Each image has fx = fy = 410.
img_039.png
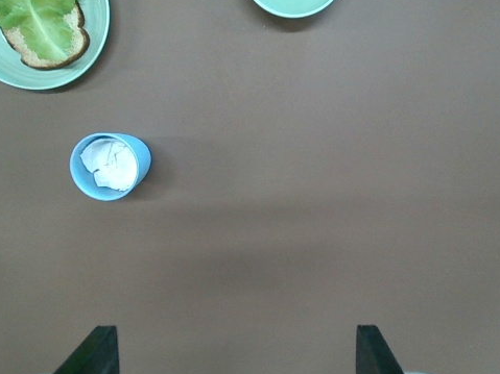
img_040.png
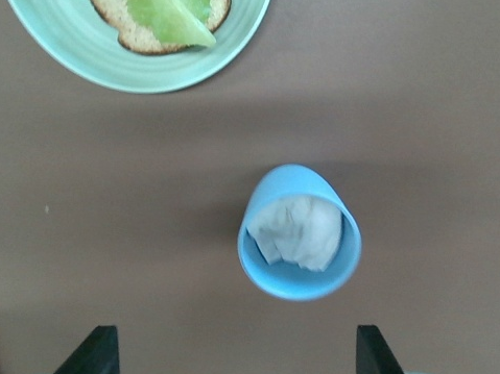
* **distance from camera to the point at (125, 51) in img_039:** 21.5 inches
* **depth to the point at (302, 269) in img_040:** 12.0 inches
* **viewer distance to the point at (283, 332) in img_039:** 24.4 inches
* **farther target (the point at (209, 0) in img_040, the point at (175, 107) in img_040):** the point at (175, 107) in img_040
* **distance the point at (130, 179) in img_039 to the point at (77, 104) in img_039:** 5.6 inches
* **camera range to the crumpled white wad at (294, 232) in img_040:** 11.6 inches
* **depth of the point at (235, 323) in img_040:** 16.2 inches
